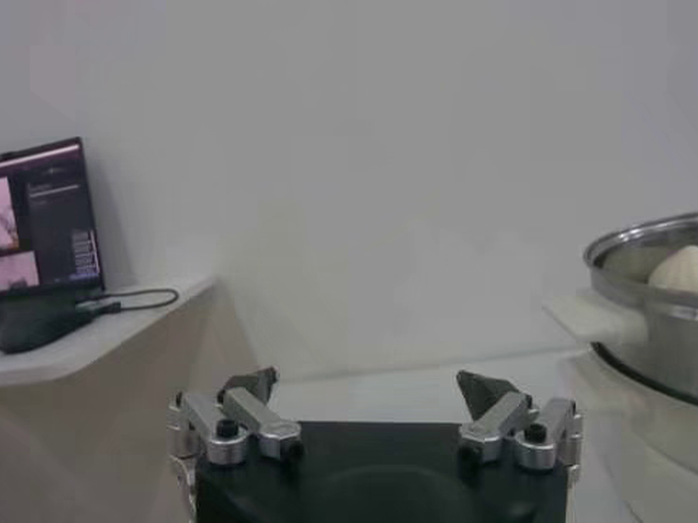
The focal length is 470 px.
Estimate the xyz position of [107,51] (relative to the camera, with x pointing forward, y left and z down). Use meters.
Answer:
(0.758, 0.394, -0.341)

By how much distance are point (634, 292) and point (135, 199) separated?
743 millimetres

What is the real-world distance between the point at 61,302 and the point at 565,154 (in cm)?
75.3

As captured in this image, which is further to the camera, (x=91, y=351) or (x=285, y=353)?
(x=285, y=353)

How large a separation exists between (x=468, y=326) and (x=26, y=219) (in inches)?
29.65

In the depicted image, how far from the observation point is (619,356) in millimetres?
342

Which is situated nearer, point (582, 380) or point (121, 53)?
point (582, 380)

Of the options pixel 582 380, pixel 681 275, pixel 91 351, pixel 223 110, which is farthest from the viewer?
pixel 223 110

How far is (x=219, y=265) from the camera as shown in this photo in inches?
30.81

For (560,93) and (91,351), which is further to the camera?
(560,93)

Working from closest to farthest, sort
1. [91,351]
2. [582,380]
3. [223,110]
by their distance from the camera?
[582,380]
[91,351]
[223,110]

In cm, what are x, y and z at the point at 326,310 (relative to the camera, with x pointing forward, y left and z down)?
(76.2, 3.7, 8.0)

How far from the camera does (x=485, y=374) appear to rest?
0.676 metres

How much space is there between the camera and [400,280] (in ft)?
2.403

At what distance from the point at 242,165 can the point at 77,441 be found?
62.8 centimetres

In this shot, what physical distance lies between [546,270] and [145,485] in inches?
32.22

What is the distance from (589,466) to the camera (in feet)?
1.504

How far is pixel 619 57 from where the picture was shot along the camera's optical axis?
2.073 ft

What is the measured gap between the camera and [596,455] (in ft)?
1.547

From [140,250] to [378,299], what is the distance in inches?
16.51

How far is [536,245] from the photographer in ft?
2.263

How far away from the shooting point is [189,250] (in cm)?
78.8

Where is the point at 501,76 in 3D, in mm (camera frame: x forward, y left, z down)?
(661, -216, -263)
